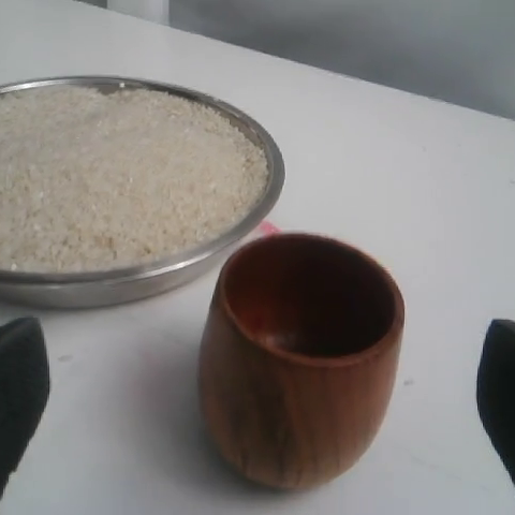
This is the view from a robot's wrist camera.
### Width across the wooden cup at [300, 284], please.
around 6.9 cm

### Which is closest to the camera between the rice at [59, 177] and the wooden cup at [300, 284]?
the wooden cup

